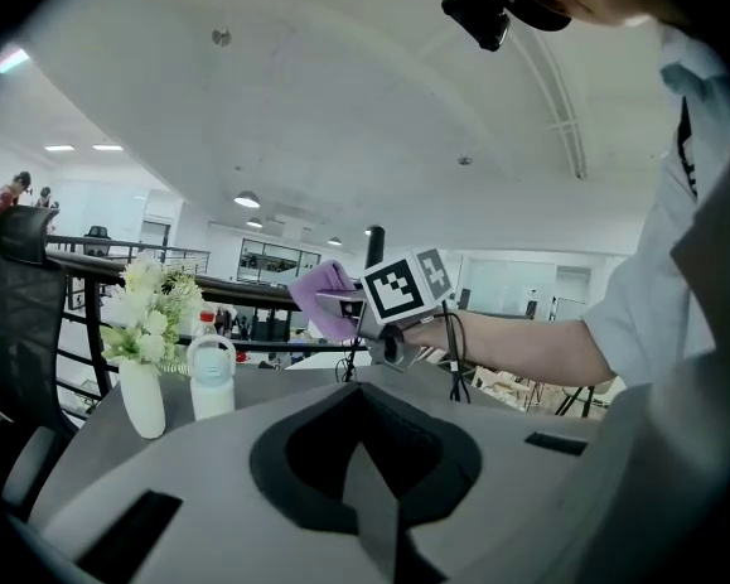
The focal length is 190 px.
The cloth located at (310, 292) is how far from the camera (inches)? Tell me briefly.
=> From the viewpoint of this photo, the cloth located at (310, 292) is 12.4 in away.
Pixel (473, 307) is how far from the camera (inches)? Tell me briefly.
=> From the viewpoint of this photo, pixel (473, 307) is 206.3 in away.
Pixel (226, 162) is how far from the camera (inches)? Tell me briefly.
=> From the viewpoint of this photo, pixel (226, 162) is 120.7 in away.
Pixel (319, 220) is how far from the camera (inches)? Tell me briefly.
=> From the viewpoint of this photo, pixel (319, 220) is 258.0 in away.
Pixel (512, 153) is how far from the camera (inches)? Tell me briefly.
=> From the viewpoint of this photo, pixel (512, 153) is 88.3 in away.
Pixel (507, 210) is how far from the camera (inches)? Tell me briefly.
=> From the viewpoint of this photo, pixel (507, 210) is 117.8 in away.
